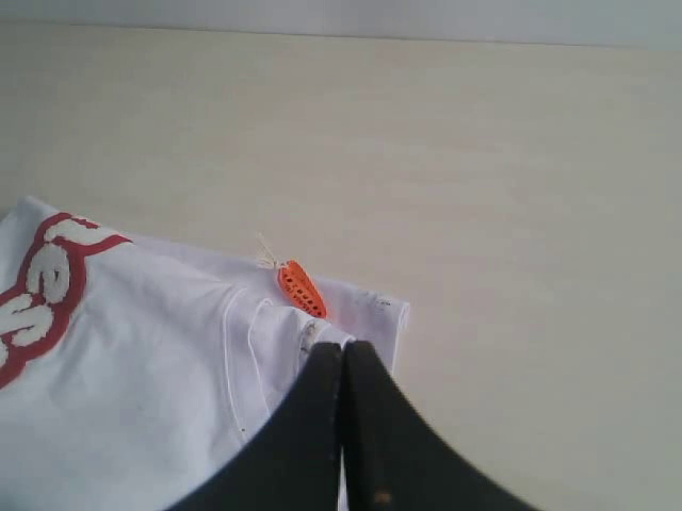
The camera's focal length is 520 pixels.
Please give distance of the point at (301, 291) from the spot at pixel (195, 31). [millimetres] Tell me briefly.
Around 423mm, point to point.
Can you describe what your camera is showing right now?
A white cloth with red-outlined lettering lies on the left side of a plain, light-coloured surface, and a small orange object with dark specks rests on the cloth. My dark gripper reaches in from the bottom of the view. The right side of the surface is empty.
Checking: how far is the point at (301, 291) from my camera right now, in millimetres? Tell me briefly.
Maybe 339mm.
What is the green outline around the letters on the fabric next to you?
The outline around the letters is red, not green.
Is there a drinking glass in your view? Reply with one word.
No
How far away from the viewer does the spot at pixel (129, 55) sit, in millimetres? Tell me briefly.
Depth: 606mm.
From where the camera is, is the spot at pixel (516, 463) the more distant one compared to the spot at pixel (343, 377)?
Yes.
